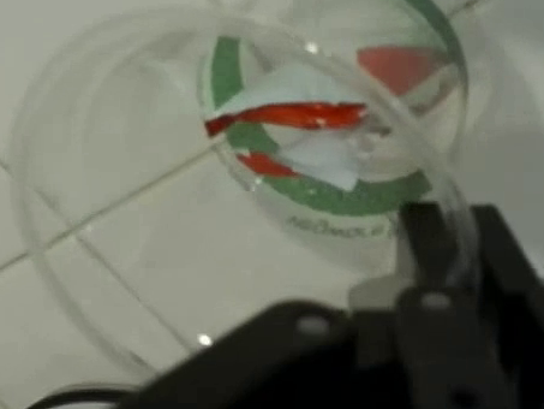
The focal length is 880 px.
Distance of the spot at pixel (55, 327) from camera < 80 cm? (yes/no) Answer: Yes.
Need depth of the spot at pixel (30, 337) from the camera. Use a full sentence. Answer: The estimated depth of the spot at pixel (30, 337) from the camera is 37 cm.
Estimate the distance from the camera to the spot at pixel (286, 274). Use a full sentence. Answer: The spot at pixel (286, 274) is at a depth of 32 cm.
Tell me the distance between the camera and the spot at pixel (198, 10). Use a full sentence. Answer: The estimated depth of the spot at pixel (198, 10) from the camera is 26 cm.
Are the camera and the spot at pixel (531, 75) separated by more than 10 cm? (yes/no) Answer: Yes.
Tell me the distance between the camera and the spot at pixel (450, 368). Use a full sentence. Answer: In camera coordinates, the spot at pixel (450, 368) has a depth of 10 cm.
